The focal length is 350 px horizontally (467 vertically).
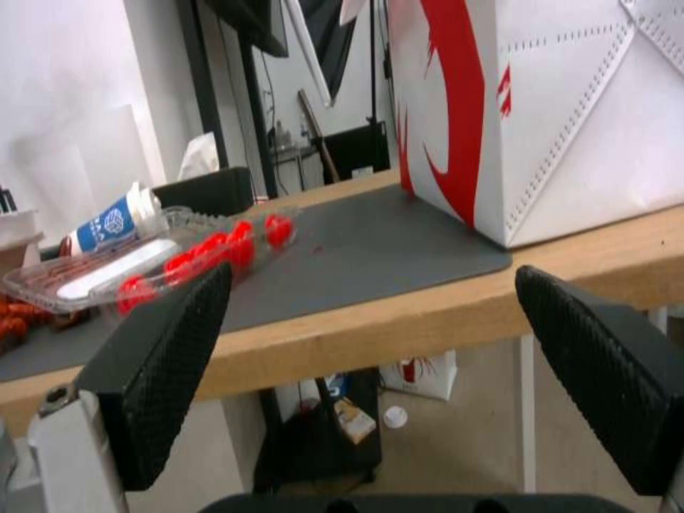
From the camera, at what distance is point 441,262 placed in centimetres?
25.5

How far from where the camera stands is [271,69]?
2.619m

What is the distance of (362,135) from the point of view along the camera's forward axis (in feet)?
8.814

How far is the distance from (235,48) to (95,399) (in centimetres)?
132.0

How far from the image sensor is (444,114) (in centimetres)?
29.2

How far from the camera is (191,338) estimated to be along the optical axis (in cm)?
9.2

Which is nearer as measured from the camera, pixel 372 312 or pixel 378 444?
pixel 372 312

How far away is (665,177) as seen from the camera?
9.53 inches

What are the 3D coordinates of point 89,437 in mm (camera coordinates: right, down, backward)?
(-45, 24, -61)

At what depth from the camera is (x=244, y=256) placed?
12.56 inches

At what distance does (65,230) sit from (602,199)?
1121 mm

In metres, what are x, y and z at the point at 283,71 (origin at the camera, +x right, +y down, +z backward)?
(-0.468, -1.061, -2.647)

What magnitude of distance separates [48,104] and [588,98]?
109.1cm

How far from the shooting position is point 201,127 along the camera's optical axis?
1060mm

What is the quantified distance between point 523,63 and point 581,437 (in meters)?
1.199

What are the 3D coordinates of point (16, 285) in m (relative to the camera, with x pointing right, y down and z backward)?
(-0.285, 0.019, -0.298)

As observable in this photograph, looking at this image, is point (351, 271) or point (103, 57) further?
point (103, 57)

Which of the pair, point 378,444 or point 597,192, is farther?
point 378,444

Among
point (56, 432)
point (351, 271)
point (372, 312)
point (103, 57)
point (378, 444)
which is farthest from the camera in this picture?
point (378, 444)

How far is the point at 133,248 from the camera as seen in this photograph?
15.69 inches

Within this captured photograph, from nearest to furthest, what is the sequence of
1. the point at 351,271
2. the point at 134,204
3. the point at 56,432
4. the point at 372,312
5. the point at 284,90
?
the point at 56,432 < the point at 372,312 < the point at 351,271 < the point at 134,204 < the point at 284,90

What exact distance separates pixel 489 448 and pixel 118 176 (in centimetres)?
124.8

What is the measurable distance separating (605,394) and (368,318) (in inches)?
5.42
